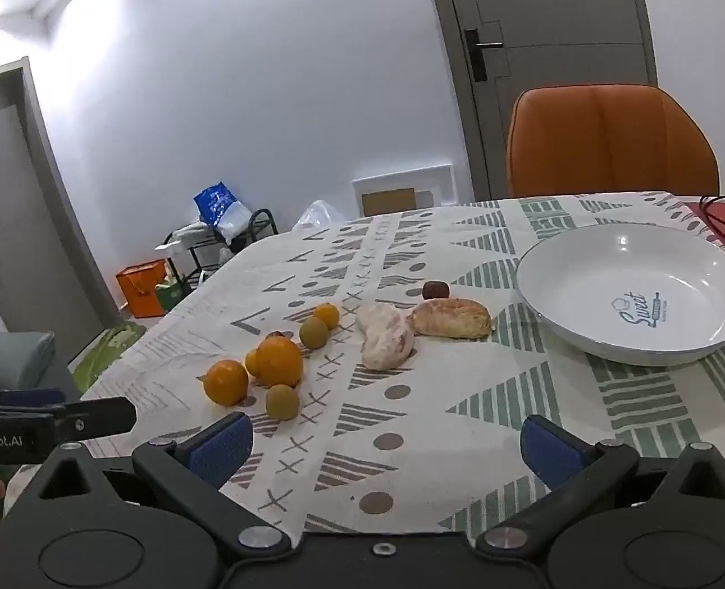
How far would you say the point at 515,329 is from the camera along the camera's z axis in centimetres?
31.8

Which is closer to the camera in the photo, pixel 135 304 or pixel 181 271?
pixel 181 271

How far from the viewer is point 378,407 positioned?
0.284 meters

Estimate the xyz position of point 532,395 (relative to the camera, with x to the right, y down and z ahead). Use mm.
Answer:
(111, 66, 254)

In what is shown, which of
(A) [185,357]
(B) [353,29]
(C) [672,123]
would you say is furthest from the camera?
(B) [353,29]

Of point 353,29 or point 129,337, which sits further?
point 129,337

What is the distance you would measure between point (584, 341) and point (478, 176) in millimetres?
1637

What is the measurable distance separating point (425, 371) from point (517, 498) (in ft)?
0.430

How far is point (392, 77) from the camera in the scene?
1.630 m

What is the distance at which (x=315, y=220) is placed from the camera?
6.005ft

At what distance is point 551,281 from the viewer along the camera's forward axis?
1.101ft

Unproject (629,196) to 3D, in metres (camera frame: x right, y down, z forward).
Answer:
(0.382, -0.147, 0.507)

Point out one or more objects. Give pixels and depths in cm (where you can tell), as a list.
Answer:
- fruits (280,362): 32.0 cm
- white bowl (552,304)
- table (484,428): 24.1 cm

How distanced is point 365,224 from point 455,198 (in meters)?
1.266

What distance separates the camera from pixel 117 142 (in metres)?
2.123

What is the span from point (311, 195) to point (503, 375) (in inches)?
72.46

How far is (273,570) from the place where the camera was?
49 millimetres

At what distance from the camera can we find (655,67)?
1.243 m
